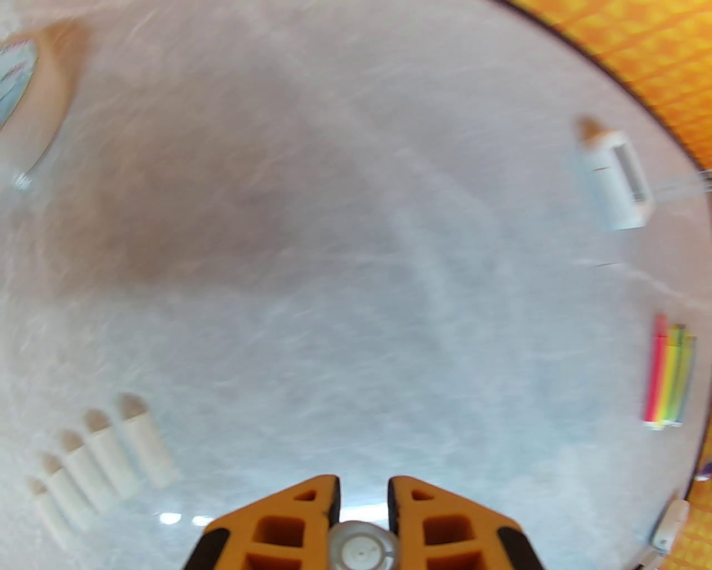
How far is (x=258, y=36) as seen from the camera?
173 millimetres

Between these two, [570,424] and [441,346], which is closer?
[441,346]

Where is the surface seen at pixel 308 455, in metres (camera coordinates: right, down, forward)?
(-0.024, 0.080, 0.181)

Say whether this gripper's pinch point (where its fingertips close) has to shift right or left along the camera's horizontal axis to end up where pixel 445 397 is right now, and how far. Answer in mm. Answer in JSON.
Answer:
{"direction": "right", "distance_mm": 57}

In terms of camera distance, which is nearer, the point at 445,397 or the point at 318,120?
the point at 318,120

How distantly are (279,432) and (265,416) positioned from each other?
0.037ft

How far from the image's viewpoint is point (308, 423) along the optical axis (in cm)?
18.2

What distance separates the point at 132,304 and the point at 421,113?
0.194 metres

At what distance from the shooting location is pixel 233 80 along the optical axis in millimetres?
170

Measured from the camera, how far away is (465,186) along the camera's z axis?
21.4cm

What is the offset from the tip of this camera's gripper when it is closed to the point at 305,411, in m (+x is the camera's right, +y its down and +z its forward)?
(-0.020, 0.010, 0.090)

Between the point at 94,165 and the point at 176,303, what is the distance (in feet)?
0.292

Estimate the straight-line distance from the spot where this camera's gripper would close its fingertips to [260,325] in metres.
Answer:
0.098

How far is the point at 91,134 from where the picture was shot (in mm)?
145

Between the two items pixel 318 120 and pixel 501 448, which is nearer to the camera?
pixel 318 120

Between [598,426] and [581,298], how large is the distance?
0.395 ft

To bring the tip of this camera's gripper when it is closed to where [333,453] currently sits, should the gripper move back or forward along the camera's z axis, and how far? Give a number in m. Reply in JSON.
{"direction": "forward", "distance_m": 0.094}

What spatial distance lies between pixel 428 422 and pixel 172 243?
167mm

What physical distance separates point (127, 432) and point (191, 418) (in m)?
0.037

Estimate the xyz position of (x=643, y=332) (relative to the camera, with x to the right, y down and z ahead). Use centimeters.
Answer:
(29.0, 3.2, 28.6)

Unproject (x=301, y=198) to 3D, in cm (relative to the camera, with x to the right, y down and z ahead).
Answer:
(-2.7, -5.1, 18.2)

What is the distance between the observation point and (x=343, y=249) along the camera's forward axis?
0.619ft

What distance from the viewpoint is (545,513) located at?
0.241m

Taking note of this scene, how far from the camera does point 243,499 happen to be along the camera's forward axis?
17.0 cm

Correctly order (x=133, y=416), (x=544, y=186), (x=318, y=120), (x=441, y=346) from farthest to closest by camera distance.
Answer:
(x=544, y=186) > (x=441, y=346) > (x=318, y=120) > (x=133, y=416)

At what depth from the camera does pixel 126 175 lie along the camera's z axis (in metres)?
0.153

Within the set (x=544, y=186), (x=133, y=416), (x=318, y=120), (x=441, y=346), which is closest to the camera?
(x=133, y=416)
